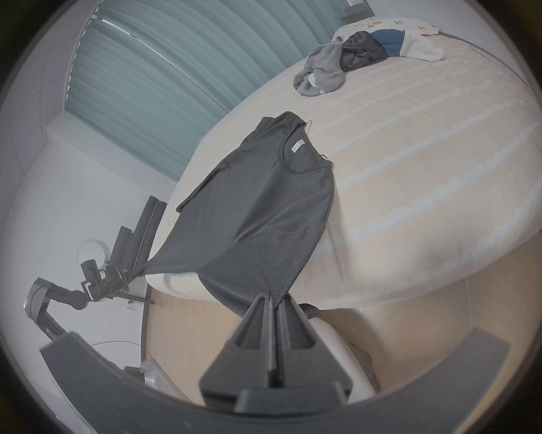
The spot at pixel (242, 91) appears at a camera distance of 122.5 cm.
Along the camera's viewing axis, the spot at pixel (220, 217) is 33.6 cm out.
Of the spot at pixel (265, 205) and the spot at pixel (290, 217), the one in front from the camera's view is the spot at pixel (290, 217).
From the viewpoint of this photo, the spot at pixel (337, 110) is 26.4 cm away.
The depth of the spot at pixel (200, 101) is 126.5 cm.
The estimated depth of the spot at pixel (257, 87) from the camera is 119.5 cm.
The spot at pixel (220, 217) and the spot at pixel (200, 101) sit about 172.3 cm from each other.
